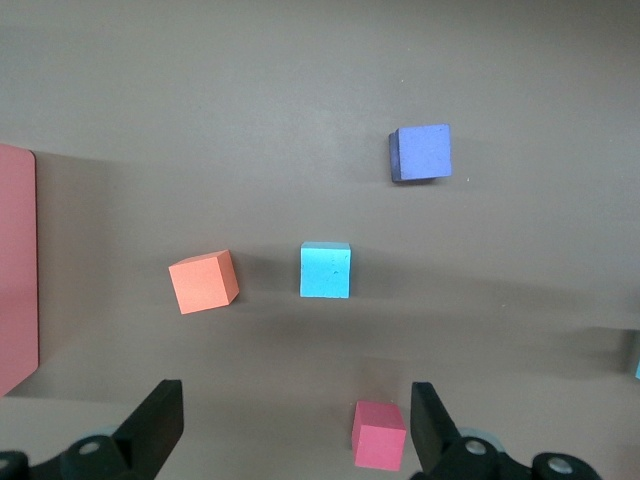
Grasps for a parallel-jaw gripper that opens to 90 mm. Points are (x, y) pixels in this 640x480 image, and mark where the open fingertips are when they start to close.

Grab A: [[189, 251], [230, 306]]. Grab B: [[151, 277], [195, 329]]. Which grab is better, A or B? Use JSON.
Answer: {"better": "A", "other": "slips"}

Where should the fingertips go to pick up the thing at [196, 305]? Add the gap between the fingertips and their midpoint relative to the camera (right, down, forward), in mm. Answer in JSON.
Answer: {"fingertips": [[185, 252], [227, 307]], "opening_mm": 86, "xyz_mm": [-146, 45, 485]}

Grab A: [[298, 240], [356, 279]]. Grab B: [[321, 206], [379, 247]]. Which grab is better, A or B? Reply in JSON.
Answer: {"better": "A", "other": "misses"}

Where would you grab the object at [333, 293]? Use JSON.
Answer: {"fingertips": [[294, 267], [355, 268]]}

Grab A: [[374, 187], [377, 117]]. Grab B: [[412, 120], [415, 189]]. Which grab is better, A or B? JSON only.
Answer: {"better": "B", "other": "misses"}

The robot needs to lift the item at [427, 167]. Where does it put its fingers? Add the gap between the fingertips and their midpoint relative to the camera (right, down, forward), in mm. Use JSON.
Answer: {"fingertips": [[382, 159], [453, 154]], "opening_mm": 86, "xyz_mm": [115, -106, 468]}

